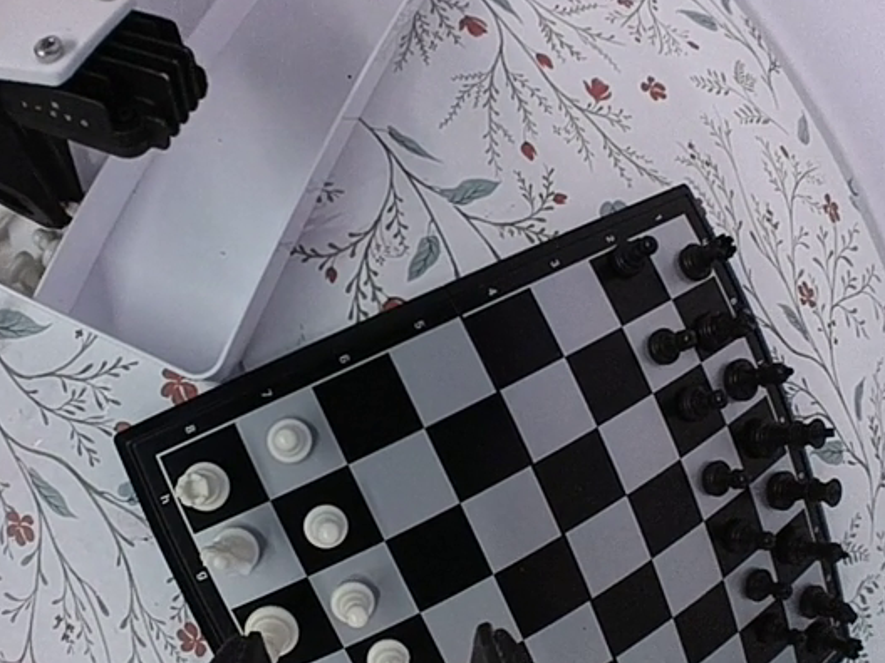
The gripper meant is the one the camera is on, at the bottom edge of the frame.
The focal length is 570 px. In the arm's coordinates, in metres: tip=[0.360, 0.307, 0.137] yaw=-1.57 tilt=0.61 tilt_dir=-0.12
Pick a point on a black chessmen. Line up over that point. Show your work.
Black chessmen: at (766, 432)
Spot straight below the gripper: (340, 558)
Offset right in the picture ≈ 0.192 m
Offset up in the picture ≈ 0.037 m
Picture right, in the arm's axes = (cos(yaw), sin(yaw)) = (cos(-1.57), sin(-1.57)) = (0.001, -1.000)
Picture up, in the arm's axes = (-sin(yaw), cos(yaw)) = (1.000, 0.001)
Move = offset right × picture right + offset up × picture up = 0.192 × (0.001, -1.000) + 0.037 × (1.000, 0.001) = (0.037, -0.192) m
Target = tip + move = (0.360, 0.307) + (0.037, -0.192) = (0.397, 0.115) m
Length of the move = √(0.037² + (-0.192)²) = 0.196 m
Lined up before moving (within 0.02 m)? 0.196 ≥ 0.02, so no
